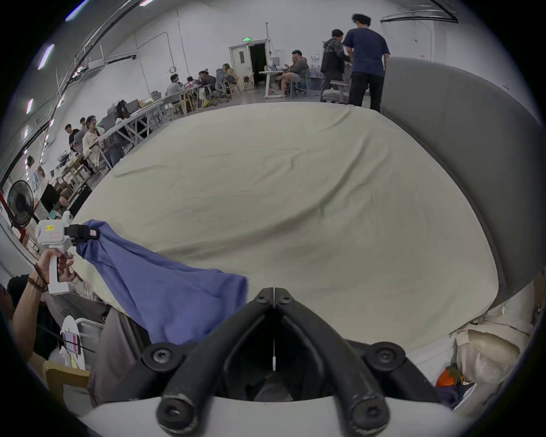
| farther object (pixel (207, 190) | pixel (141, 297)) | pixel (207, 190) |
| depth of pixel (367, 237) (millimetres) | 287 |
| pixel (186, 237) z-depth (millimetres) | 322 |
